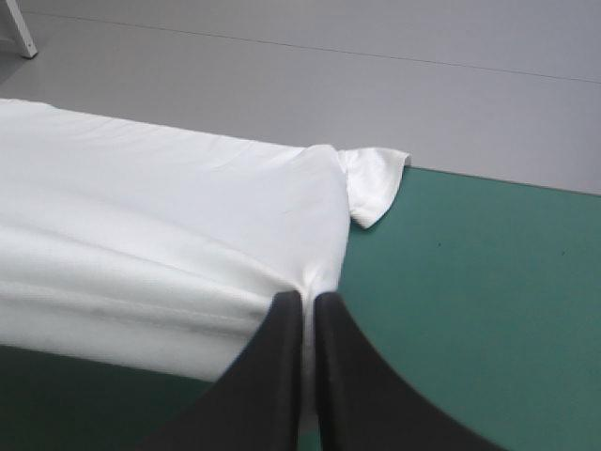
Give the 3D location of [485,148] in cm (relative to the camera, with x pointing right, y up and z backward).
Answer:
(24.9, 7.3, -62.3)

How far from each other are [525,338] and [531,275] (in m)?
0.08

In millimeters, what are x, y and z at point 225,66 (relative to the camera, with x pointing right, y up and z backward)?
(-120, 223, -756)

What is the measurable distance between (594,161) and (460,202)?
210mm

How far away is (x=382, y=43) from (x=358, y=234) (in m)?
0.45

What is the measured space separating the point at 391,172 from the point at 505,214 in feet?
0.46

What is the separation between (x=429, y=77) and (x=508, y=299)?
1.326 ft

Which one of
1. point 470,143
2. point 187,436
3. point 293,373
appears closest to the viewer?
point 187,436

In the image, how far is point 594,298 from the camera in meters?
0.47

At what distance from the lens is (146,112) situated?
0.67m

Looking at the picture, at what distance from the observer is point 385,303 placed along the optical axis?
45.9cm

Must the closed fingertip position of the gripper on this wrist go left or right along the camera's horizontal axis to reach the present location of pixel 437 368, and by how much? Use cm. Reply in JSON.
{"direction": "right", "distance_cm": 12.1}

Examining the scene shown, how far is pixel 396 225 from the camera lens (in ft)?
1.73

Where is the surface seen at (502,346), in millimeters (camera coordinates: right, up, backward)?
(187, -131, -430)

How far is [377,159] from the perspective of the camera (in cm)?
59.2

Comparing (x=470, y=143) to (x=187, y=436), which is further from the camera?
(x=470, y=143)

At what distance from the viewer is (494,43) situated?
825 millimetres

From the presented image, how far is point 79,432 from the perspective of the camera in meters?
0.38

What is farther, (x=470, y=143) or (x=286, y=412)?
(x=470, y=143)

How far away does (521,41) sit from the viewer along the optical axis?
833mm

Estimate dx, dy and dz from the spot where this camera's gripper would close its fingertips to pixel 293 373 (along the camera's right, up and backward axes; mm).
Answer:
(-2, 1, 38)

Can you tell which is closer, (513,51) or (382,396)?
(382,396)

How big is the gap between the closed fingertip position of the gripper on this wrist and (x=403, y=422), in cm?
5.8

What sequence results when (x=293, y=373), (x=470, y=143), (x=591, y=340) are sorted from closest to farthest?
(x=293, y=373), (x=591, y=340), (x=470, y=143)

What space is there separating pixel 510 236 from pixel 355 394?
0.50m

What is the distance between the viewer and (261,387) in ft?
0.25

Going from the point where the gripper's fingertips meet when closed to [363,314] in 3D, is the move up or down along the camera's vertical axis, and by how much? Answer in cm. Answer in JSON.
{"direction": "down", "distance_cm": 7.5}
